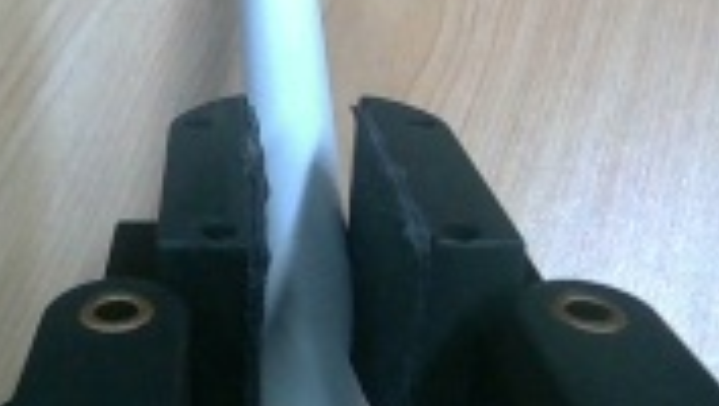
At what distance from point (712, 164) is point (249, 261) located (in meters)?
0.126

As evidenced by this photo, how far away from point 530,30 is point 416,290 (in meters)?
0.118

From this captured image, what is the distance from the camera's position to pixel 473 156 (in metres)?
0.171

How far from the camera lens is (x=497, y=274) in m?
0.079

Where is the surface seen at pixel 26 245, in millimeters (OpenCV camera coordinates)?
(-59, 8, 150)

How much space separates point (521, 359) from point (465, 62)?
11.4cm

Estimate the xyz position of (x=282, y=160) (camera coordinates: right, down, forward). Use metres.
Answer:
(-0.010, -0.005, 0.111)

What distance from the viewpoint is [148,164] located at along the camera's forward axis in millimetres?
160

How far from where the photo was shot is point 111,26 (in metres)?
0.172

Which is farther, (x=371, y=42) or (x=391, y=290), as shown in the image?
(x=371, y=42)

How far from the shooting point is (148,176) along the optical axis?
0.159 m

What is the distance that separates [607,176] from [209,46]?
0.080 m

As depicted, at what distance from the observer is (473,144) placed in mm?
172

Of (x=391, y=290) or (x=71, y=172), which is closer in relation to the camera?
(x=391, y=290)

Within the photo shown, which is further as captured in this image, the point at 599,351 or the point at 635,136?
the point at 635,136

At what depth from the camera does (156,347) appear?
6.8 centimetres

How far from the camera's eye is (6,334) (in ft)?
0.469

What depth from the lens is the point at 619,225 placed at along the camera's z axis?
0.169m

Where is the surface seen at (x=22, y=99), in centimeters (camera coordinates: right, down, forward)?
(-6.5, -2.0, 16.2)

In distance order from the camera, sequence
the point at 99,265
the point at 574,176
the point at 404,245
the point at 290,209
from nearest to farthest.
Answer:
the point at 404,245
the point at 290,209
the point at 99,265
the point at 574,176

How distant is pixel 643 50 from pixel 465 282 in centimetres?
12.4

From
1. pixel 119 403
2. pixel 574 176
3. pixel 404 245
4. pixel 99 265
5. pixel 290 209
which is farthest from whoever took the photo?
pixel 574 176

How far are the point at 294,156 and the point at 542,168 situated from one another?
0.073 metres
